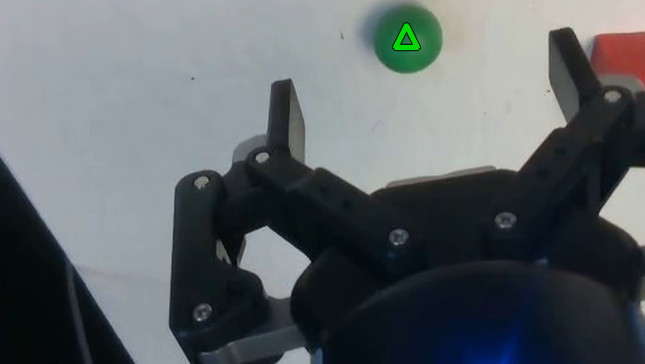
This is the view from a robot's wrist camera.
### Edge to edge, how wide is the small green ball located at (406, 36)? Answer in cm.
4.2cm.

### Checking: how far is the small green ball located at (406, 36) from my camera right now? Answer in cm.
44.4cm.

